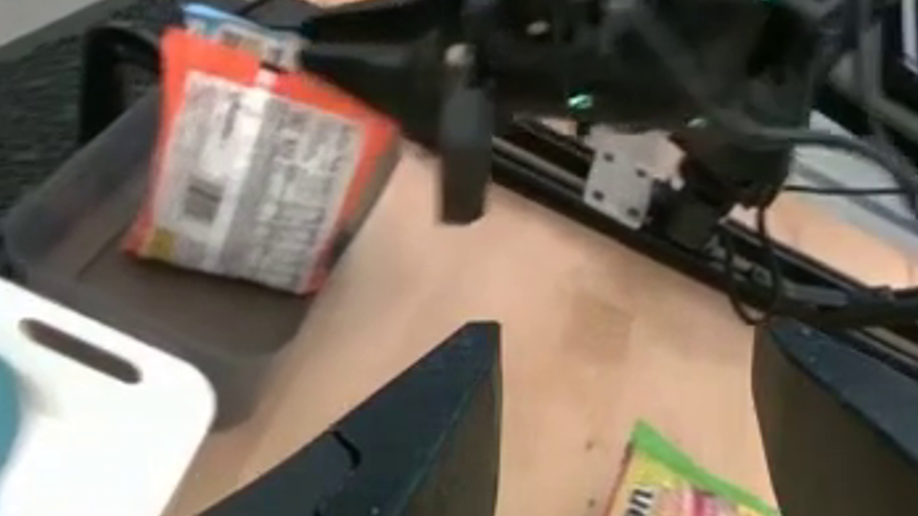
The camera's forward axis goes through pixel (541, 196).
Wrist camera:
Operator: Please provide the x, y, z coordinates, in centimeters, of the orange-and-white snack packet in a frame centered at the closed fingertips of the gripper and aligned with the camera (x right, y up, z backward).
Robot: (-16.2, 3.0, -33.7)
